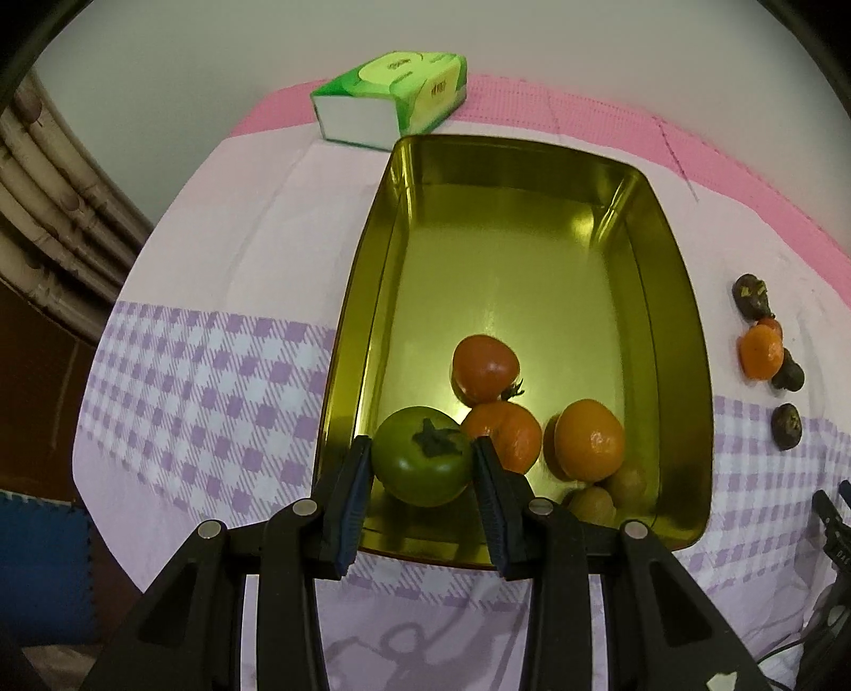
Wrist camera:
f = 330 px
Q1. After mirroring the image top-to-bottom, is the gold tin near (x=686, y=340) on the left or right side?
A1. Right

Q2. To set a sponge in the same half of the image as the part of the gold tin near (x=686, y=340), should the robot put it in the right or left half?
A2. Right

